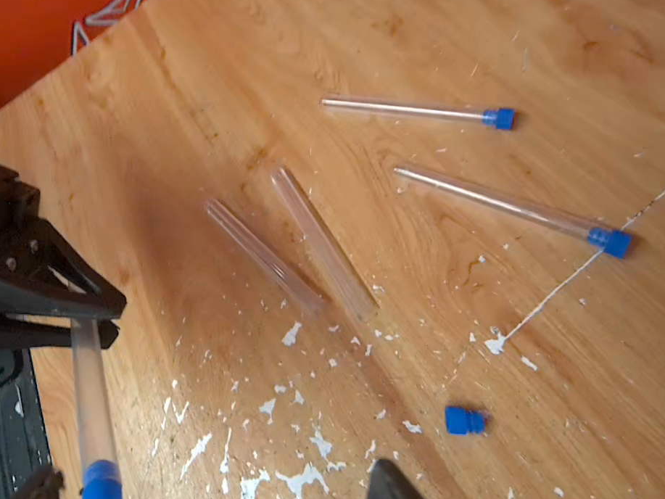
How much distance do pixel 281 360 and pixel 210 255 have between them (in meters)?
0.11

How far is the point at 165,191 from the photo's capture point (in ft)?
1.55

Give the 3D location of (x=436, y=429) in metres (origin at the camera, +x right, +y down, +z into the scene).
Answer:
(0.062, 0.109, 0.356)

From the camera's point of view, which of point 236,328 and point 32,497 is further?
point 236,328

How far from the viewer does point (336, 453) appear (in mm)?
357

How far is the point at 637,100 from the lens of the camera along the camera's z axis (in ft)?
1.39

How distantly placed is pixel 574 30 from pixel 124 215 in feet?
1.43

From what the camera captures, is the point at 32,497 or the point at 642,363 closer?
the point at 32,497

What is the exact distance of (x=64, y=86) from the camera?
1.876ft

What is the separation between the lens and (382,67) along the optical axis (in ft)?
1.58

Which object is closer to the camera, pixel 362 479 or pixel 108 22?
pixel 362 479

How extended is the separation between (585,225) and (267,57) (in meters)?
0.33

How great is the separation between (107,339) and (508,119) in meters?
0.34

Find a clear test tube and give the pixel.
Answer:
[93,397]

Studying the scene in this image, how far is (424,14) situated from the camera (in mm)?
498

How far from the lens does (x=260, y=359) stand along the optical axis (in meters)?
0.39

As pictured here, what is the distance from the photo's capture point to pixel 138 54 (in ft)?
1.86

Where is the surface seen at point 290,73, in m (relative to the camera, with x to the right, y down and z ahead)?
(-0.047, -0.172, 0.501)
